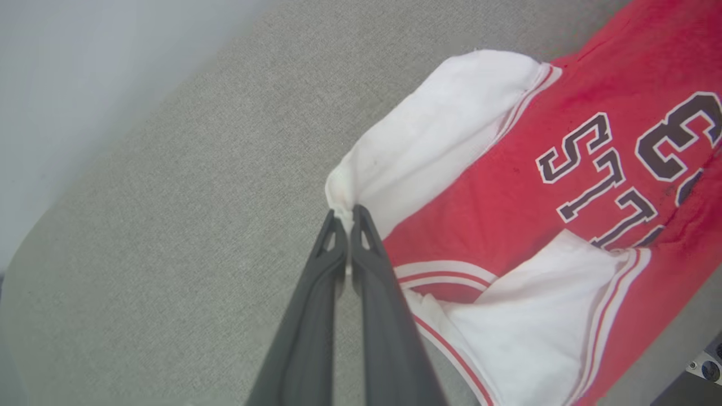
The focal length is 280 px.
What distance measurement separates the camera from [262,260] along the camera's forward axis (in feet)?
0.773

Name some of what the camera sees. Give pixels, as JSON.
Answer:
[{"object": "white sleeve", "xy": [428, 130]}]

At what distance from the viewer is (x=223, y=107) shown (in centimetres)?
28.5

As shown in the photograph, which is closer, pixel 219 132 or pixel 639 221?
pixel 639 221

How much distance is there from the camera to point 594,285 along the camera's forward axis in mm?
188

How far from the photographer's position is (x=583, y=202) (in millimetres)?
208

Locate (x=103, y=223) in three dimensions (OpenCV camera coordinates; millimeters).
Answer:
(-272, 32, 279)

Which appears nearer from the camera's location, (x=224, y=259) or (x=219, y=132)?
(x=224, y=259)

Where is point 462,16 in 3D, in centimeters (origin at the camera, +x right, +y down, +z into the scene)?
(9.7, -16.9, 25.9)

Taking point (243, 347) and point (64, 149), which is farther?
point (64, 149)

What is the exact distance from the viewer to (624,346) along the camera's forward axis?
0.185 meters

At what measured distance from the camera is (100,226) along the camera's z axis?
27.9 cm

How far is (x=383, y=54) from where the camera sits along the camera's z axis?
0.860 ft

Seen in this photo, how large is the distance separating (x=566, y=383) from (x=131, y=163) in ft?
1.449

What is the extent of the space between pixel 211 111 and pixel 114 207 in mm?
145

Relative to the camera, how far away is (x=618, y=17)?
215 millimetres

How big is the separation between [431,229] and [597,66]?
0.190m

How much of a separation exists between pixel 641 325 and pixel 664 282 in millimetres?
35
